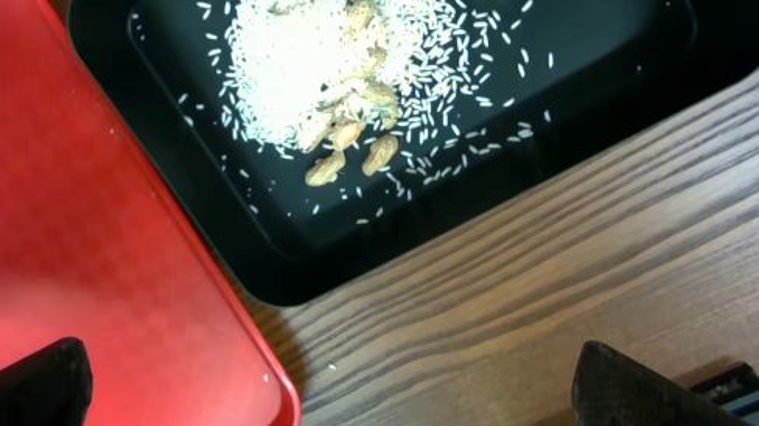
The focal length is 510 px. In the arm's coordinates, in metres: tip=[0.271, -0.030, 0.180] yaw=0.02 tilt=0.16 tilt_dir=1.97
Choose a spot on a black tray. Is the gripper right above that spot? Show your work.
Black tray: at (655, 42)
Going straight down, the gripper lands at: (353, 147)
Offset right in the image ≈ 0.149 m
Offset up in the image ≈ 0.056 m
Image right, in the arm's axes = (cos(yaw), sin(yaw)) = (cos(0.02), sin(0.02)) = (1.000, 0.020)
Image up, in the arm's axes = (-sin(yaw), cos(yaw)) = (-0.020, 1.000)
Move = offset right × image right + offset up × image up = 0.149 × (1.000, 0.020) + 0.056 × (-0.020, 1.000) = (0.148, 0.059) m
New position = tip + move = (0.271, -0.030) + (0.148, 0.059) = (0.419, 0.029) m
Length of the move = √(0.148² + 0.059²) = 0.159 m
Lined up (within 0.02 m)? 0.159 ≥ 0.02, so no
